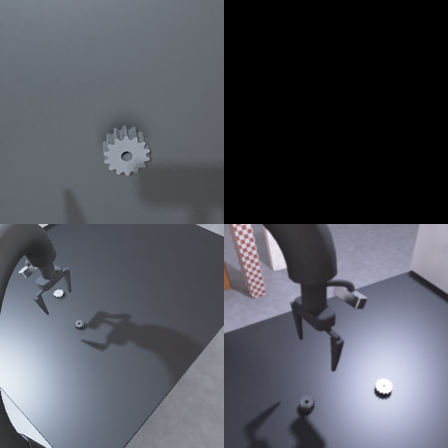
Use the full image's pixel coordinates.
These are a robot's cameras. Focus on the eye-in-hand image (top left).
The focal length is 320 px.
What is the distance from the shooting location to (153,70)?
0.222 metres

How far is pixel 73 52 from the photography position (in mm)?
214

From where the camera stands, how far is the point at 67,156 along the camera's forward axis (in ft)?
0.817

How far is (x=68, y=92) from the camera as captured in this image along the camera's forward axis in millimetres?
227

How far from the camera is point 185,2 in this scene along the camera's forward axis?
0.669 feet

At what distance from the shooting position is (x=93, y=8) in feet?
0.666
